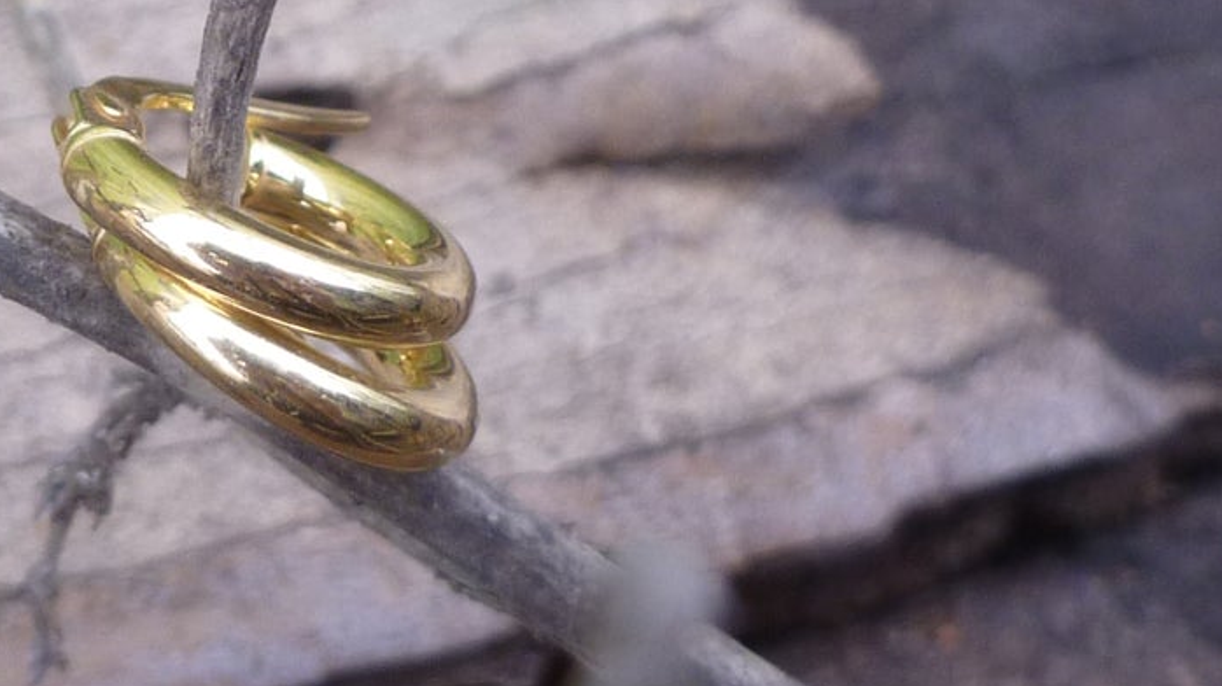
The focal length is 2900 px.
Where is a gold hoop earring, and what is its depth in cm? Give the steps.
Position in the image: (282, 277)
Edges: (67, 111), (471, 427)
Size in pixels = sqrt((471 - 67)^2 + (427 - 111)^2) = 513 px
Real size ≈ 1.4 cm
Distance from the camera = focal length * real size / size in pixels = 2900 * 1.4 / 513 = 7.9 cm
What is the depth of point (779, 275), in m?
0.119
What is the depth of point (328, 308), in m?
0.081
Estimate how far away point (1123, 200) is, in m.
0.124
